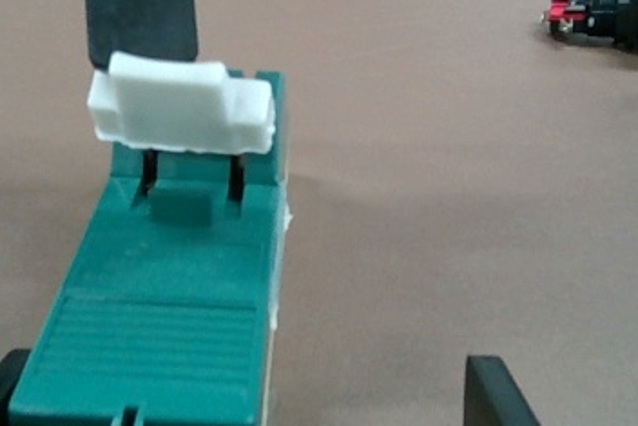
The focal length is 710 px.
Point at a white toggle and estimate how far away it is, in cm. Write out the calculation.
Position in the image: (178, 102)
Edges: (87, 97), (275, 116)
Size in the image = √((275 - 87)² + (116 - 97)²) = 189 px
Physical size ≈ 3.9 cm
Depth = focal length · physical size / size in the image = 710 · 3.9 / 189 = 14.7 cm
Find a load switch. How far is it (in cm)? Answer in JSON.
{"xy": [171, 301], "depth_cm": 14.1}
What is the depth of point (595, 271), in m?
0.20
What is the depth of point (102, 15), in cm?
13.9
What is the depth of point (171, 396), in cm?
12.3
